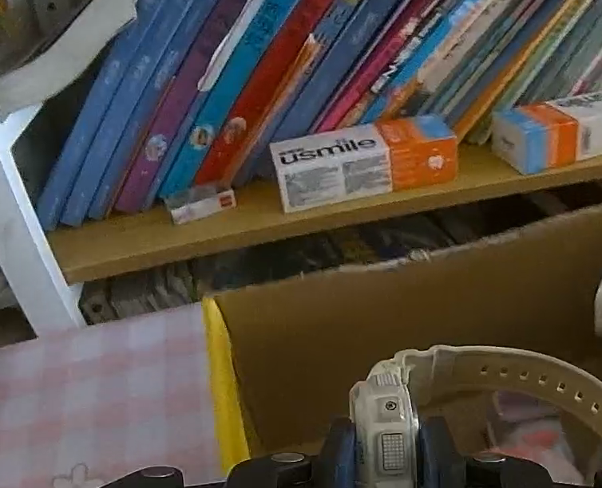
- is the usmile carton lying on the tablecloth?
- No, the usmile carton is on the shelf in front of the books.
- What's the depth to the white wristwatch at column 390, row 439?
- 4.7 inches
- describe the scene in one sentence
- A gripper is holding a pale wristwatch over an open cardboard box on a checked cloth, with a shelf of books and small cartons behind it.
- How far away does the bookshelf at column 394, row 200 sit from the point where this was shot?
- 18.3 inches
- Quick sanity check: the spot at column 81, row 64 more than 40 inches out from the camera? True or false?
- false
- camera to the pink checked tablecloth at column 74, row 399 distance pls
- 15.4 inches
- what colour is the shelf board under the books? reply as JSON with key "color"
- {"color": "light brown"}
